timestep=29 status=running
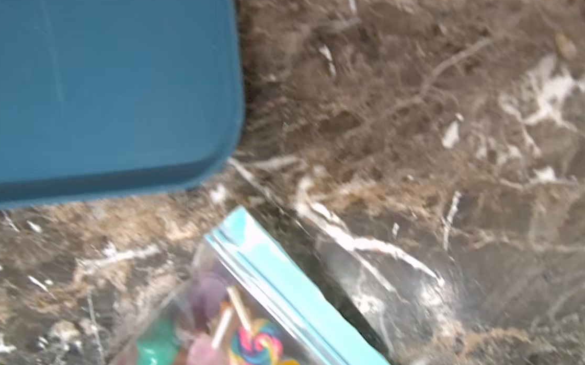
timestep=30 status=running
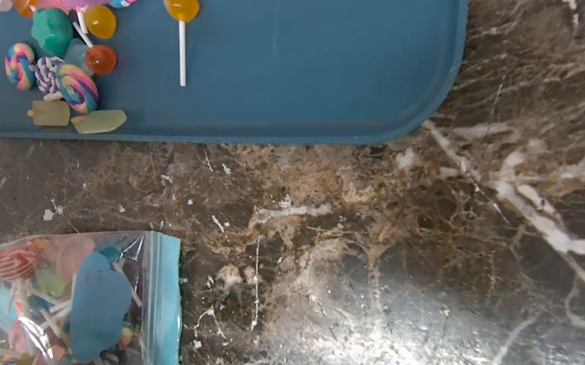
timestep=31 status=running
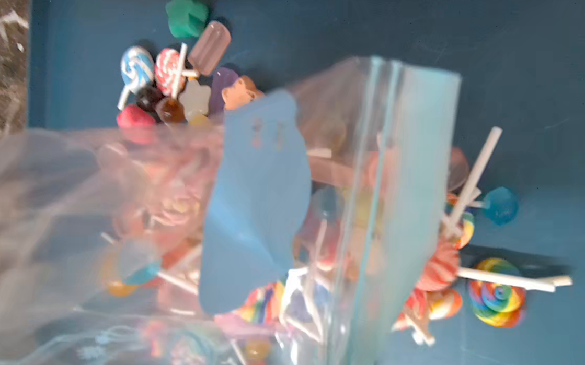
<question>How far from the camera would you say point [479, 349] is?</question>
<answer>About 14.9 centimeters.</answer>
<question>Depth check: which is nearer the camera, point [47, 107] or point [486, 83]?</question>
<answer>Point [486, 83].</answer>
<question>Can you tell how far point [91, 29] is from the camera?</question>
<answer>About 25.0 centimeters.</answer>
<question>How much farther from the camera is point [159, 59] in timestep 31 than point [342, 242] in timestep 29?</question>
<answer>4.9 centimeters.</answer>
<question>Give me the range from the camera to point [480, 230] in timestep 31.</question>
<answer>About 14.8 centimeters.</answer>
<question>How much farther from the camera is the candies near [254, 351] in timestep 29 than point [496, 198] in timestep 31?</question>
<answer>2.7 centimeters.</answer>
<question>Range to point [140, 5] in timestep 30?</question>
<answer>About 20.2 centimeters.</answer>
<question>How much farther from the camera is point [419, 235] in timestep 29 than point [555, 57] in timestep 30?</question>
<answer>4.2 centimeters.</answer>
